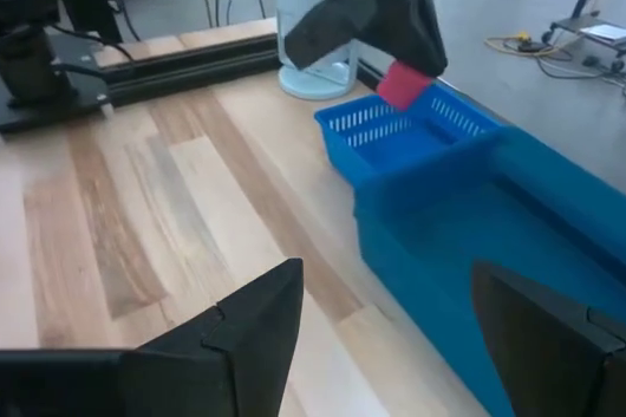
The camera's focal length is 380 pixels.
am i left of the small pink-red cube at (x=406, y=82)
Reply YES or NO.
YES
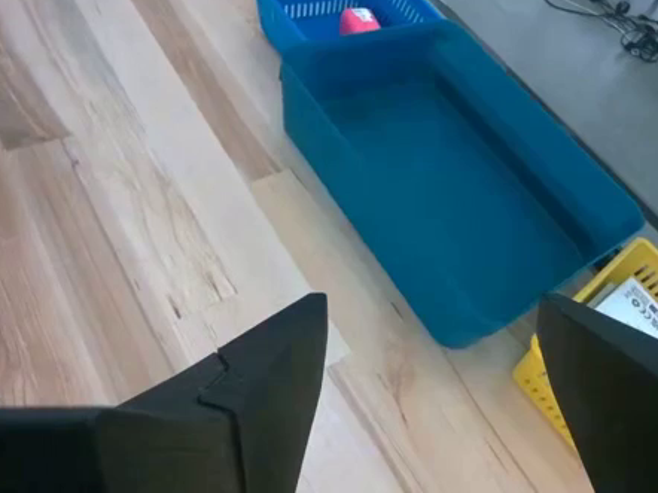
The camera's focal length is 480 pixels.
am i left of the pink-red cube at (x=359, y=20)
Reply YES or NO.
NO
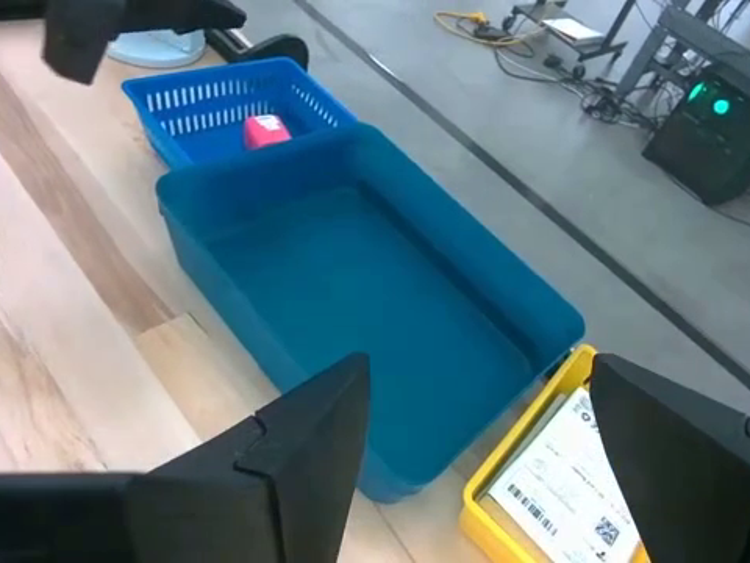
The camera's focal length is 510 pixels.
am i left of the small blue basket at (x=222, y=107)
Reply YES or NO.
NO
